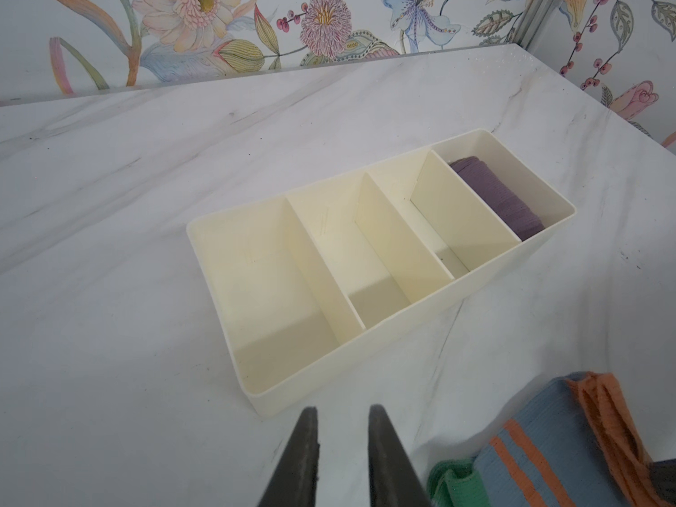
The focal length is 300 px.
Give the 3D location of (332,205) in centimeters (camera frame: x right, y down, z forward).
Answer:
(-0.4, -4.0, 26.7)

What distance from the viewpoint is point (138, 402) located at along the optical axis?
20.4 centimetres

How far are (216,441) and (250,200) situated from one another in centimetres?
20.0

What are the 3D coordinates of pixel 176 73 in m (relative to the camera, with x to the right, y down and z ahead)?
(-0.231, -0.240, 0.436)

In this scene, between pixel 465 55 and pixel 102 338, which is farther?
pixel 465 55

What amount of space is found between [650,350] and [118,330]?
448 millimetres

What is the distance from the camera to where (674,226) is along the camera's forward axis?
0.364 metres

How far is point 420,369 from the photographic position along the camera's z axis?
23.6cm

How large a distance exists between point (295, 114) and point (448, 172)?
0.226 meters

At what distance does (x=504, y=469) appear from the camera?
20.0cm

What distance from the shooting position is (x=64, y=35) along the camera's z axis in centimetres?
36.0

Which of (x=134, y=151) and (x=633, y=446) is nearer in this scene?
(x=633, y=446)

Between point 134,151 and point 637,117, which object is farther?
point 637,117

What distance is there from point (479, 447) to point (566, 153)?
40.4 cm

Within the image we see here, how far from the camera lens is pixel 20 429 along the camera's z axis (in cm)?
19.0

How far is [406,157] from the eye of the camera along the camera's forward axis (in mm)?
271

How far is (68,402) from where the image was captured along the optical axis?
0.200m
